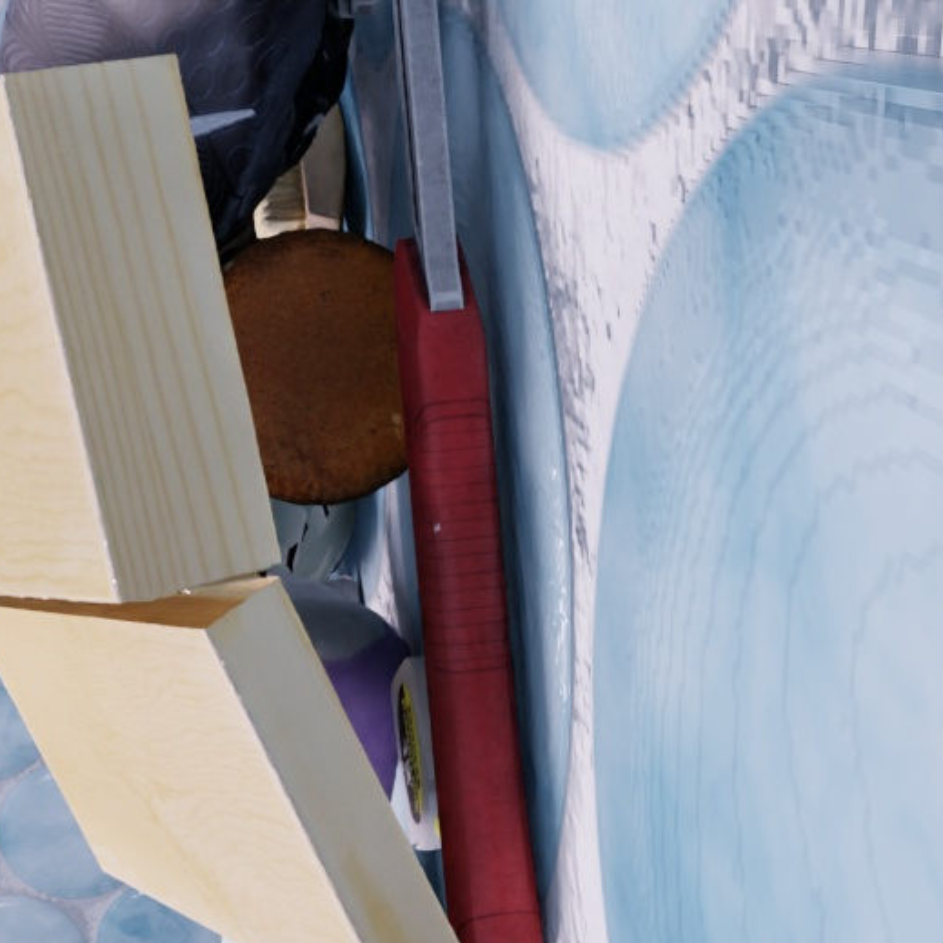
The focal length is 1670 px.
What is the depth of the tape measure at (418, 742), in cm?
56.1
